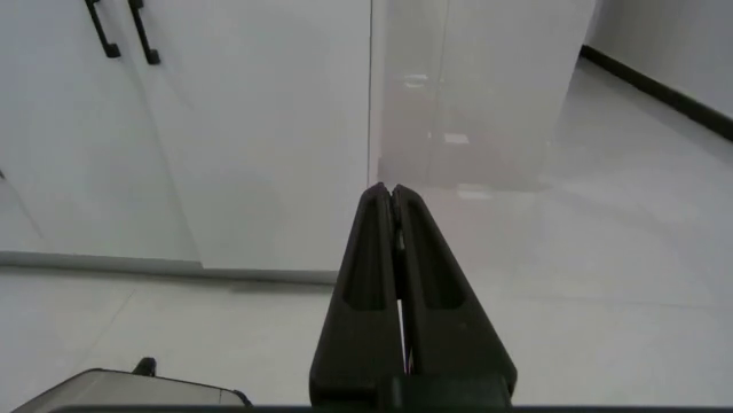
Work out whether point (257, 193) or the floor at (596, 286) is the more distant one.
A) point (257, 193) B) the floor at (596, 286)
B)
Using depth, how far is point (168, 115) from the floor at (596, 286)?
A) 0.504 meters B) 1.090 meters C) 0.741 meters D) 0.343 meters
B)
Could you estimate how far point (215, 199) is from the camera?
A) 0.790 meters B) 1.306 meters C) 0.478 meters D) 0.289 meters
A)
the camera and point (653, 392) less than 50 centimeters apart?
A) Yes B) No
B)
